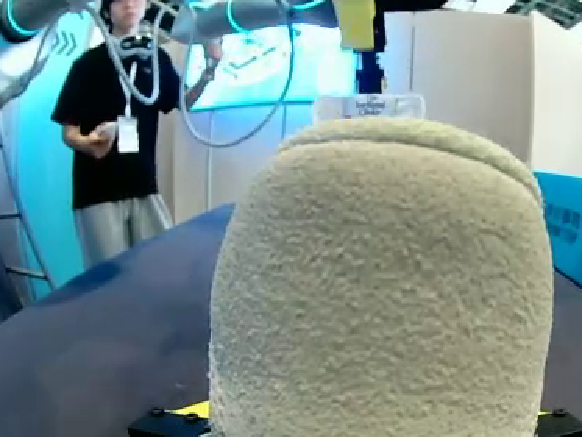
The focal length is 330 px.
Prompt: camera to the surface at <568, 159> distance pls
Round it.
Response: around 1.3 meters

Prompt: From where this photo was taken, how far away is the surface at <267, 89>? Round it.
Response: around 1.7 meters

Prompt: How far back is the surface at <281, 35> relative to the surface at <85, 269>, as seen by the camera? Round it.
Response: around 0.6 meters

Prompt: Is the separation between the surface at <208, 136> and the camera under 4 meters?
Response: yes

